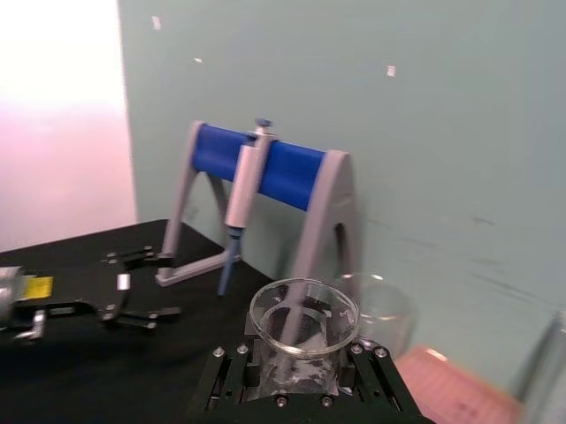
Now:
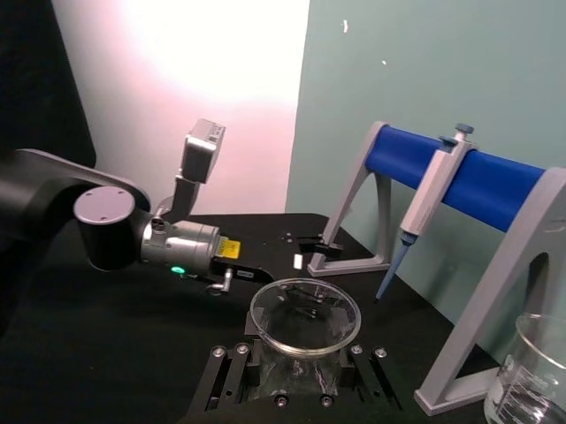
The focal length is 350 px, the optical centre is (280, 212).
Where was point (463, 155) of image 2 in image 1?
[268, 146]
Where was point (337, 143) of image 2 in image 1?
[172, 144]
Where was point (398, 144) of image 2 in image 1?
[215, 141]
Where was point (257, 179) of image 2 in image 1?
[98, 193]
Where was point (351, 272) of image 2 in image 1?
[203, 272]
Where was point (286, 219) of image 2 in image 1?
[132, 231]
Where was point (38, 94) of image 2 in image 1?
out of view
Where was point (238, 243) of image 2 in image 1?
[49, 278]
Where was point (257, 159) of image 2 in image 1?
[92, 171]
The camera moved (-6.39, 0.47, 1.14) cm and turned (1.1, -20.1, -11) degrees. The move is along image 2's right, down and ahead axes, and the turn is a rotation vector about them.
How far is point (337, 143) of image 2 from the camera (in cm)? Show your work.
In image 1: (172, 144)
Lens distortion: small
Corrected for the turn = (172, 144) rotated by (-1.1, 20.1, 11) degrees = (311, 146)
Disparity in x = 311 - 337 = -26 px
Pixels from centre = 311 - 280 = 31 px
Depth = (focal length · move right - pixels from centre · move ahead) / disparity = (350 · (-6.39) - 31 · 1.14) / (-26) = (-2236.5 - 35.34) / (-26) = -2271.84 / (-26) = 87.4 cm
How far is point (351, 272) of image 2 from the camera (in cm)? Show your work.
In image 1: (203, 272)
Lens distortion: small
Corrected for the turn = (203, 272) rotated by (-1.1, 20.1, 11) degrees = (316, 274)
Disparity in x = 316 - 351 = -35 px
Pixels from centre = 316 - 280 = 36 px
Depth = (focal length · move right - pixels from centre · move ahead) / disparity = (350 · (-6.39) - 36 · 1.14) / (-35) = (-2236.5 - 41.04) / (-35) = -2277.54 / (-35) = 65.1 cm
